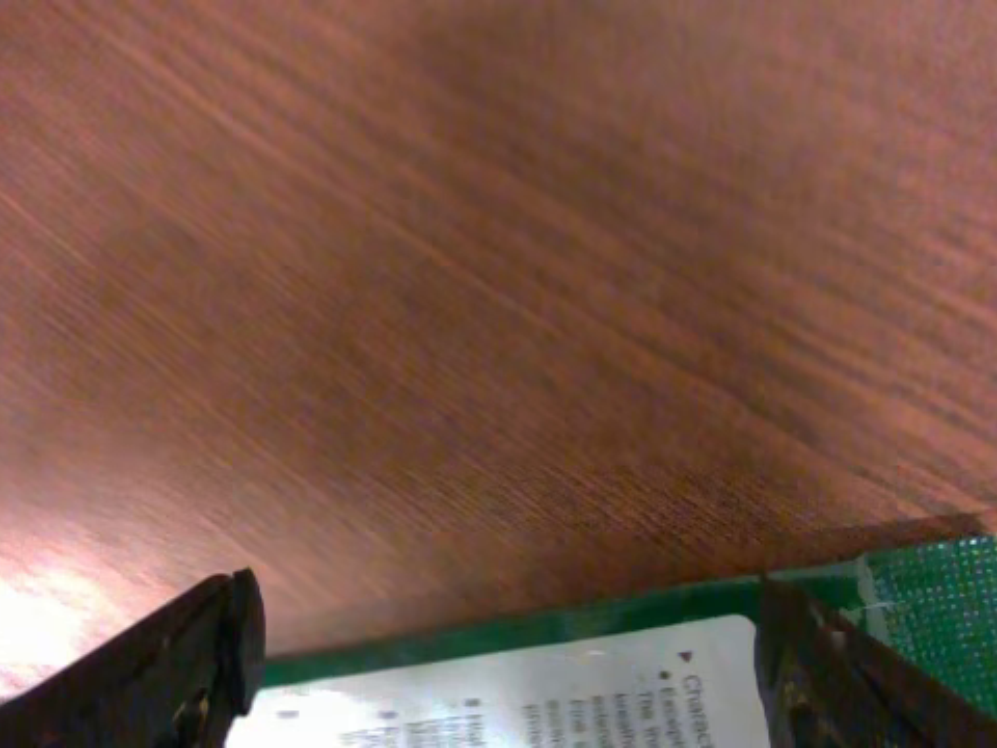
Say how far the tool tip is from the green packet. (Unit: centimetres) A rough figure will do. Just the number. 3
